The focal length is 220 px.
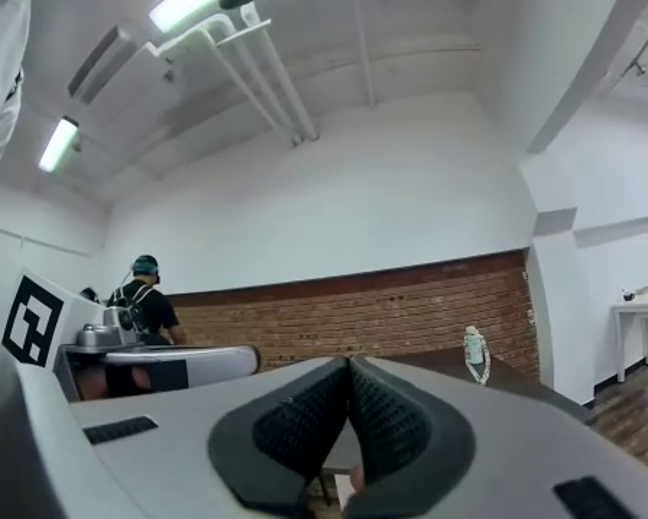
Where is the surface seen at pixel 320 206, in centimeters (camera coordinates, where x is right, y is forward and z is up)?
(-3.8, 201.3, 50.3)

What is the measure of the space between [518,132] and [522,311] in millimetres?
1593

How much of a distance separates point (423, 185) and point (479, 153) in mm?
688

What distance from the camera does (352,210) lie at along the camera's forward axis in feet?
6.276

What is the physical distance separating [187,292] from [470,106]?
12.501ft

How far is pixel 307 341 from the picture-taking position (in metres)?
2.010

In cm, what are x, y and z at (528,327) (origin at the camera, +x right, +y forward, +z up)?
(178.5, 140.8, -63.0)

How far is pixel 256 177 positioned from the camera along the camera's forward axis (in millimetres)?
2309

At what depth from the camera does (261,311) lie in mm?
2203

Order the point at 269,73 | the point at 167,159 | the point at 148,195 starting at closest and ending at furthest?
the point at 269,73 < the point at 167,159 < the point at 148,195

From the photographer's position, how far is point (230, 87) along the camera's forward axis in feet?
6.060

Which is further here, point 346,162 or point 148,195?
point 148,195

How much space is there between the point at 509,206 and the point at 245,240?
2561 mm

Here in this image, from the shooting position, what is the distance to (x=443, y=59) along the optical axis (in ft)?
4.849

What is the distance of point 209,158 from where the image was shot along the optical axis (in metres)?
2.635

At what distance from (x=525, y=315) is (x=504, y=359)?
1.421ft

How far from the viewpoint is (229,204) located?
7.737ft

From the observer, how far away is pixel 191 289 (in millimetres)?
2343

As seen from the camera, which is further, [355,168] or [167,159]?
[167,159]

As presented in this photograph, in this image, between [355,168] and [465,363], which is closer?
[465,363]

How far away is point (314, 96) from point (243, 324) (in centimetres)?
255.3

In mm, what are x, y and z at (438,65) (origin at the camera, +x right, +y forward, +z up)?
(1115, 1550, 1964)

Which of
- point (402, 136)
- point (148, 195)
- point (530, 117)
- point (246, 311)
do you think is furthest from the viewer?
point (148, 195)
